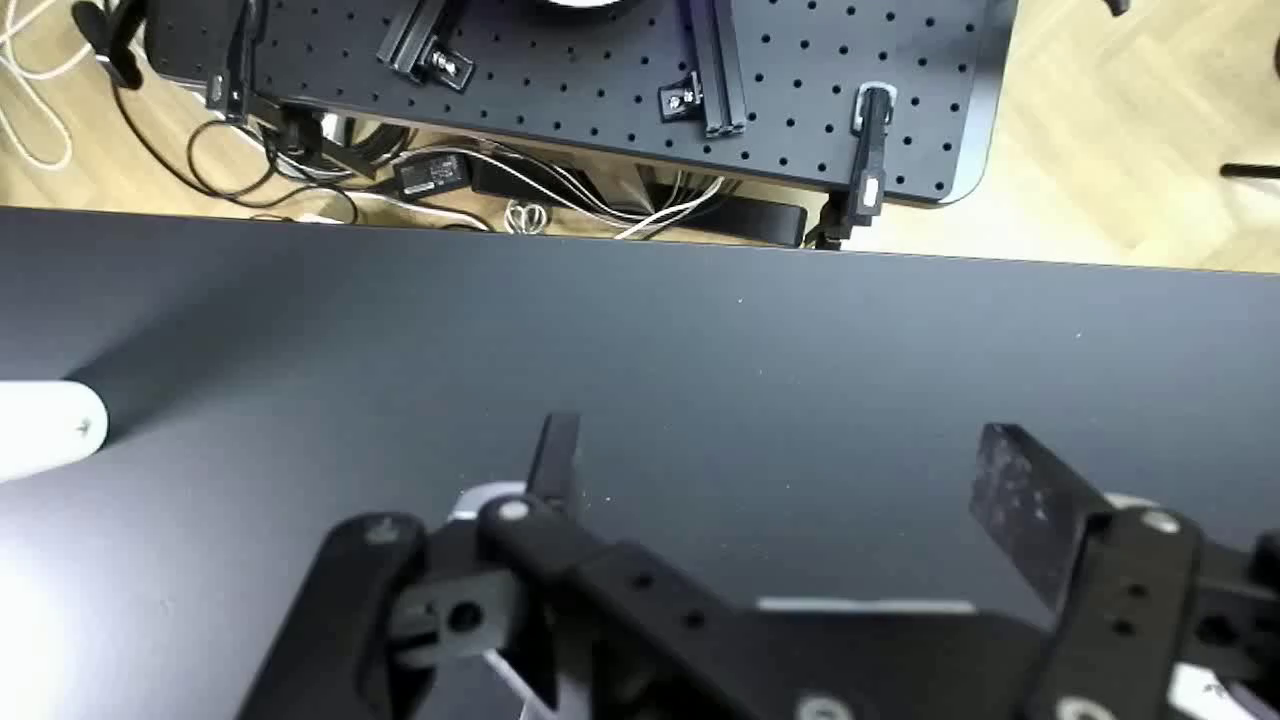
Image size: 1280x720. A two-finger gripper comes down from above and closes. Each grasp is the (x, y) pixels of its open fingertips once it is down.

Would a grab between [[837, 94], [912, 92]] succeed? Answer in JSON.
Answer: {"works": false, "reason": "off_balance"}

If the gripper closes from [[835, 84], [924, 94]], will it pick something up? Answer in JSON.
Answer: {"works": false, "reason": "slips"}

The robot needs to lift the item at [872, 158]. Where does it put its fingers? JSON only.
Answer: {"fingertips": [[839, 154], [896, 159]]}

